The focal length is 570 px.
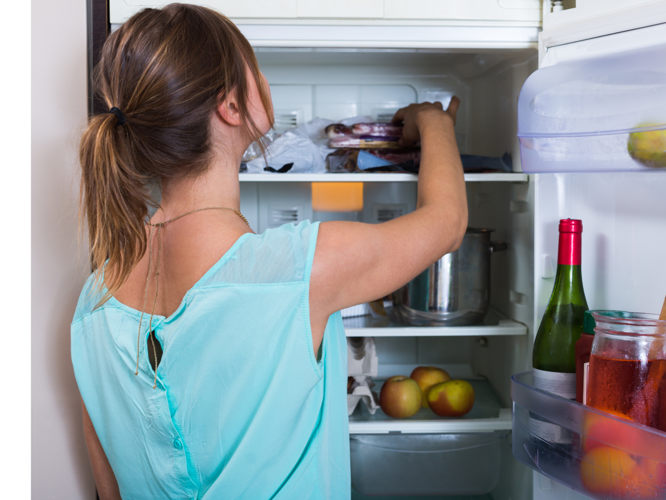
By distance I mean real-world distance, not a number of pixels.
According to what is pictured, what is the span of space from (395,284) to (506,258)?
684mm

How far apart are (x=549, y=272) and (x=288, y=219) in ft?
2.49

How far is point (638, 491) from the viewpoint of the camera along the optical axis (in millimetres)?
726

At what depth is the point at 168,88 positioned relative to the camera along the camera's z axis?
717 millimetres

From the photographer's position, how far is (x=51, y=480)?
1.06 meters

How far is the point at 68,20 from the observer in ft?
3.45

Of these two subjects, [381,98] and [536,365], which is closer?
[536,365]

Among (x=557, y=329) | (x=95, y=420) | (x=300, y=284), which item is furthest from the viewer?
(x=557, y=329)

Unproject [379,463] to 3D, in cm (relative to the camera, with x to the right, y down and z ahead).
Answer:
(11, 50, 133)

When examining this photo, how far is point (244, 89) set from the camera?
2.60 ft

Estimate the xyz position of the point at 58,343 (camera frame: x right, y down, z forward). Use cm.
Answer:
(-49, 17, 106)

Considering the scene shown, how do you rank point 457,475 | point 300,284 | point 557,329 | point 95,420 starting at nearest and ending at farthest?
point 300,284
point 95,420
point 557,329
point 457,475

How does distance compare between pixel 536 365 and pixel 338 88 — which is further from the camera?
pixel 338 88

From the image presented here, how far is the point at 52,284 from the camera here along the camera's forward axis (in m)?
1.06

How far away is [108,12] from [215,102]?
0.49m

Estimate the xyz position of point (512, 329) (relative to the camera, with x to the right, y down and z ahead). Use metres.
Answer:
(0.38, 0.17, 1.18)

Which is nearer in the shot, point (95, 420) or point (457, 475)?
point (95, 420)

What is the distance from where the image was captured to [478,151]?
1.55m

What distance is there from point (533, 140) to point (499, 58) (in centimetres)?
44

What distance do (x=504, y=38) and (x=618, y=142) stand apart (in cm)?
37

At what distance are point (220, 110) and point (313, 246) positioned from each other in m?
0.23

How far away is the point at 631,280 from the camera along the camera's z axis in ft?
3.01

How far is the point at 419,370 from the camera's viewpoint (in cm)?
146
